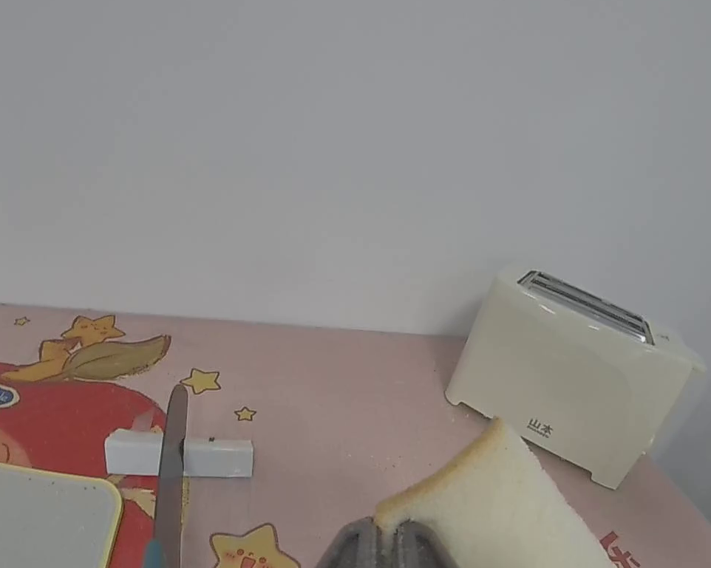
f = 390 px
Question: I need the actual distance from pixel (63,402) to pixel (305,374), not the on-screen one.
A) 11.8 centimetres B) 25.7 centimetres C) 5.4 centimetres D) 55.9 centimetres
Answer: B

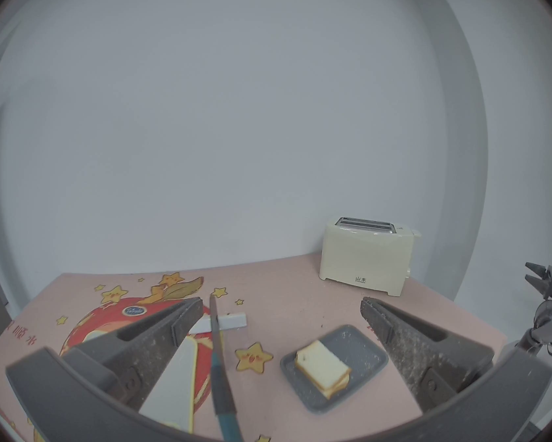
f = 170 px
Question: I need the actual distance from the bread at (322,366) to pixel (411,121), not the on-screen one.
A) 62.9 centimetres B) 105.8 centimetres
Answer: B

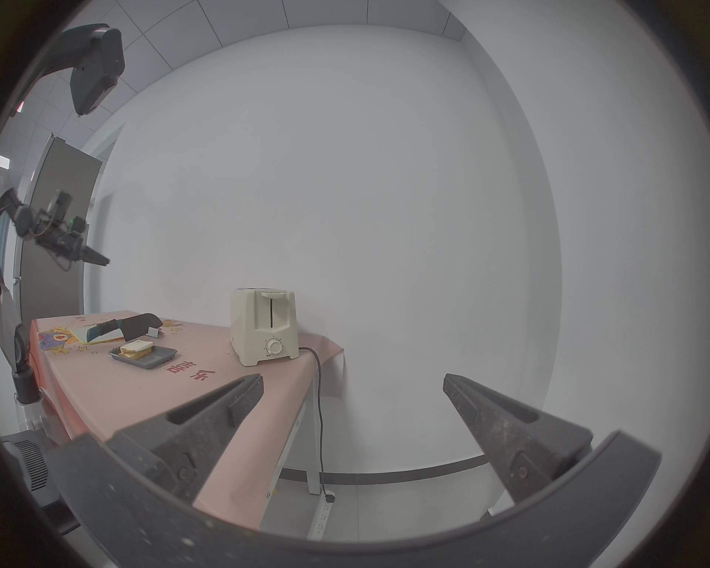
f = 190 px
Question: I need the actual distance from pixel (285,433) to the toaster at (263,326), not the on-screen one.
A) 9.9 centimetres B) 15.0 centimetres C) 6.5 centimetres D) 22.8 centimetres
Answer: D

